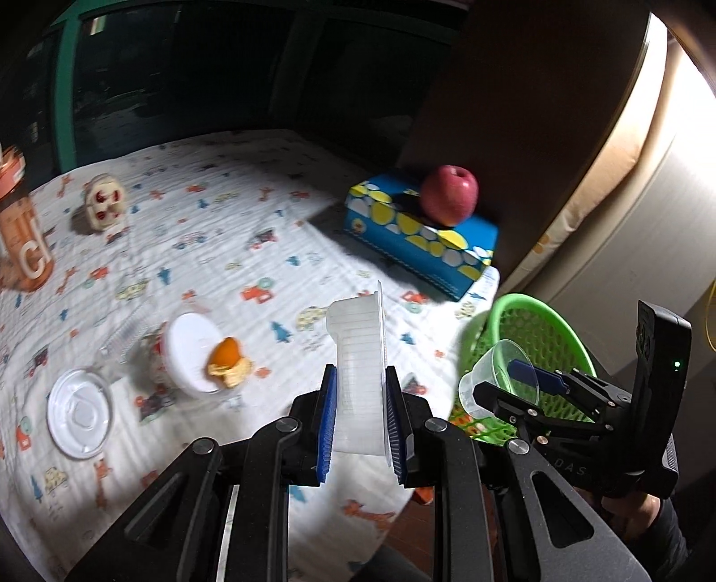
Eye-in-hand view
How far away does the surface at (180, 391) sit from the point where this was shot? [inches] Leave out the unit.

8.5

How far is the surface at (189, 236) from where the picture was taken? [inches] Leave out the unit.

13.4

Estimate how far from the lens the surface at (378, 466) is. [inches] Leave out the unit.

8.8

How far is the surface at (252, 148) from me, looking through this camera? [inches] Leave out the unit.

21.9

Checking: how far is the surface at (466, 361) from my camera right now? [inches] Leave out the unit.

12.9

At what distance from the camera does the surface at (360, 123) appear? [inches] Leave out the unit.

23.7

